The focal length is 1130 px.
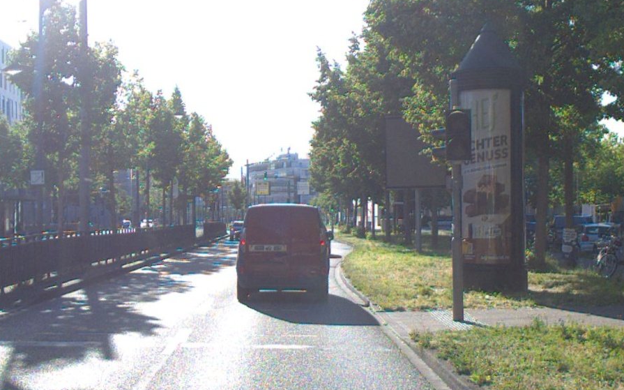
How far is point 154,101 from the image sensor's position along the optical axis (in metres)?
48.9

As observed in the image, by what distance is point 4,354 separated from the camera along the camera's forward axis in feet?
43.8

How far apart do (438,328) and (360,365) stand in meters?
4.14

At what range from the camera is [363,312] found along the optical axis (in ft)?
65.7

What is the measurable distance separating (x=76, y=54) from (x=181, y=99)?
3016 centimetres

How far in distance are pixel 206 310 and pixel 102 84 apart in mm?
10767

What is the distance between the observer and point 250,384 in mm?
10926

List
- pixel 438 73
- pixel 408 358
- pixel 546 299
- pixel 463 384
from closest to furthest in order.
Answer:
pixel 463 384 < pixel 408 358 < pixel 546 299 < pixel 438 73

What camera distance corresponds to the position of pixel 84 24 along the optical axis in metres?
29.4

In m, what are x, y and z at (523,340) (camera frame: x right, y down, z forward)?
(2.49, 1.63, 13.25)

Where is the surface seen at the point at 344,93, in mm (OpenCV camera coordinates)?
(1710, -5055, 58809)

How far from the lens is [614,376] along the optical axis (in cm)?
1005

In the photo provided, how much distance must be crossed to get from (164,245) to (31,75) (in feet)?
83.6

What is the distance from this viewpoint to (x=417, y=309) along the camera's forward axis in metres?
19.4

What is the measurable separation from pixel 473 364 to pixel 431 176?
32.9 m

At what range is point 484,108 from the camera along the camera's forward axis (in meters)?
23.1

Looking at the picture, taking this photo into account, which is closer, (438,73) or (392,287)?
(392,287)

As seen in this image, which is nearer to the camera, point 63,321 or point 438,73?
point 63,321

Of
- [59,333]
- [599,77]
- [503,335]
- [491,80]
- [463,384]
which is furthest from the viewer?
[599,77]

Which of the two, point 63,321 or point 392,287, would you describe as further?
point 392,287

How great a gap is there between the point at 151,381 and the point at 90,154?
24.0 m

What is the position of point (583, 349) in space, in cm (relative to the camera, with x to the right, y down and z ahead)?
(300, 162, 1241)

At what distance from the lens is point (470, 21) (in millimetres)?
26169
